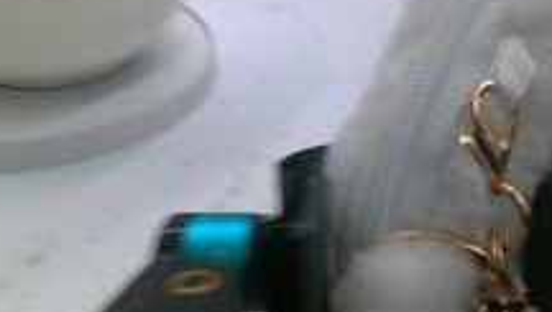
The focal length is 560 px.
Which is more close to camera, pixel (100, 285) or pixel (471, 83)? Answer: pixel (471, 83)
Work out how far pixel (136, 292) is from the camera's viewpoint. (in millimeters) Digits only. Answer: 77
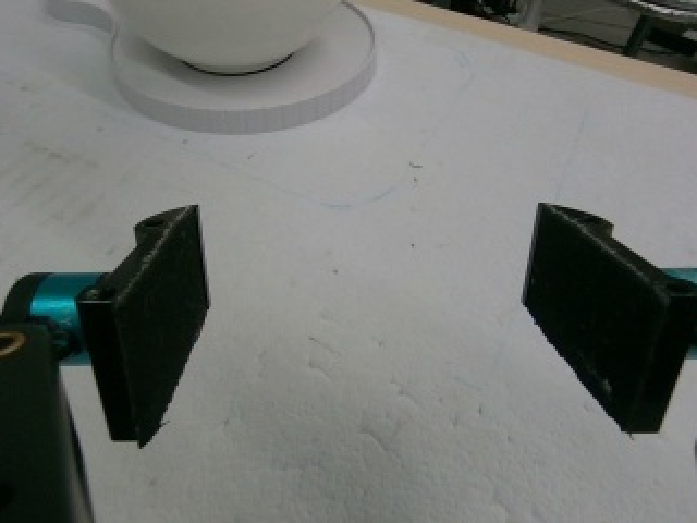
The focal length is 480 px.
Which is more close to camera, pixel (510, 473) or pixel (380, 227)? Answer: pixel (510, 473)
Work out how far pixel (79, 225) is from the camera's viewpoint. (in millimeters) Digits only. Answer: 208
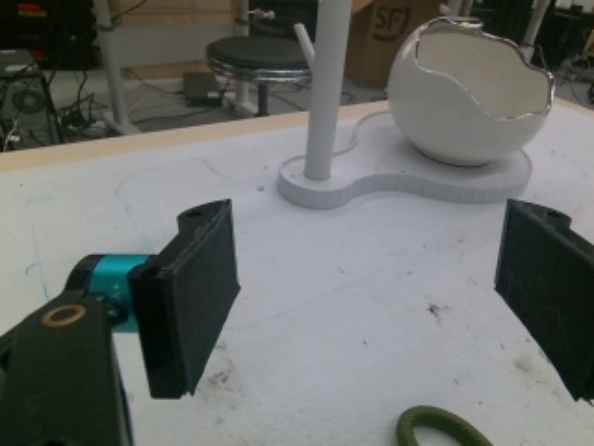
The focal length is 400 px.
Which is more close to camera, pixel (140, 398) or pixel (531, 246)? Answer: pixel (531, 246)
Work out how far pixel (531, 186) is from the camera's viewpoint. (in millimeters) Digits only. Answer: 349
